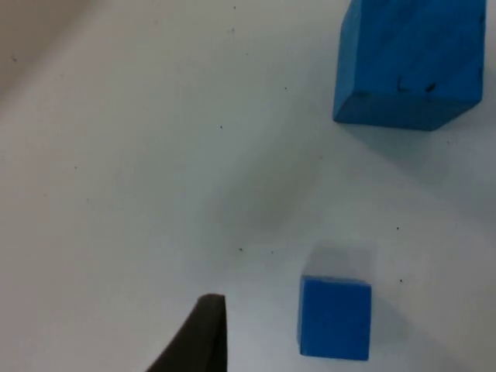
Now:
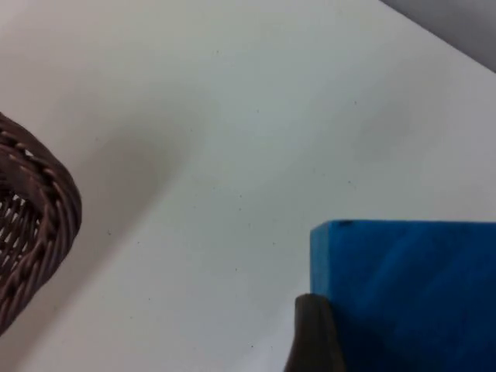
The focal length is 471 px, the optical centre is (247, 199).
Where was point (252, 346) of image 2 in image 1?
[232, 257]
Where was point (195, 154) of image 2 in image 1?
out of view
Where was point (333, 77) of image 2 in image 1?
out of view
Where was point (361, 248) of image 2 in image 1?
moved
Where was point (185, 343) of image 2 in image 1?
[123, 247]
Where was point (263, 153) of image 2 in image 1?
out of view
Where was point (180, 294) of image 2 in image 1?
[118, 170]
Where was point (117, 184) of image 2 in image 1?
out of view
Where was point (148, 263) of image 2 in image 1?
[65, 115]
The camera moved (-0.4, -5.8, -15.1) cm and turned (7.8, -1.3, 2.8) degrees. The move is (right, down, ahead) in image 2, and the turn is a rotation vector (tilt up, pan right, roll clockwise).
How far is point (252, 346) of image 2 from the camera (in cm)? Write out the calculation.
Same point in image 1: (232, 257)
Lens distortion: small
Corrected for the turn = (232, 257) rotated by (-7.8, 1.3, -2.8) degrees = (247, 324)
Parallax in y = 324 - 346 = -22 px
Pixels from centre = 324 - 199 = 125 px
Depth = (focal length · move down - pixels from centre · move ahead) / parallax = (471 · (-5.8) - 125 · (-15.1)) / (-22) = (-2731.8 - (-1887.5)) / (-22) = -844.3 / (-22) = 38.4 cm
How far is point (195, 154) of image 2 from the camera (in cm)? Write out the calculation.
Same point in image 1: out of view, so can't triangulate
Depth by eye ≈ 41.1 cm
